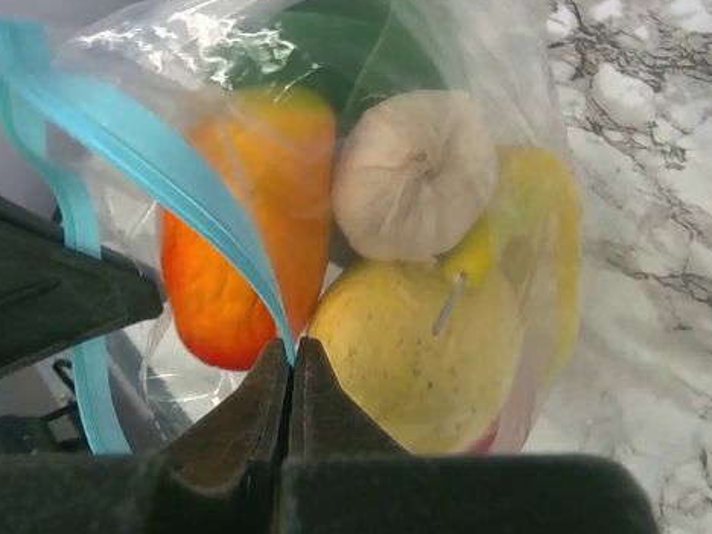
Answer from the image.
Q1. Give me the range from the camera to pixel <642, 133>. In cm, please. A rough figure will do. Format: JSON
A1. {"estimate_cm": 32}

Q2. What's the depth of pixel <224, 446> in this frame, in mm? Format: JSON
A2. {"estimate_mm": 81}

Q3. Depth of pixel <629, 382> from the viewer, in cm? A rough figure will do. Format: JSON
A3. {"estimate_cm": 32}

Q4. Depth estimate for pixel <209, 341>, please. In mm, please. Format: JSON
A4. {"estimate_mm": 189}

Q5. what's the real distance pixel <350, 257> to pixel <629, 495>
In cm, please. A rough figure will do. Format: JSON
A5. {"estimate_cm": 16}

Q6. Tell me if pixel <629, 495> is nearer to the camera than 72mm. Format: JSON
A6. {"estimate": true}

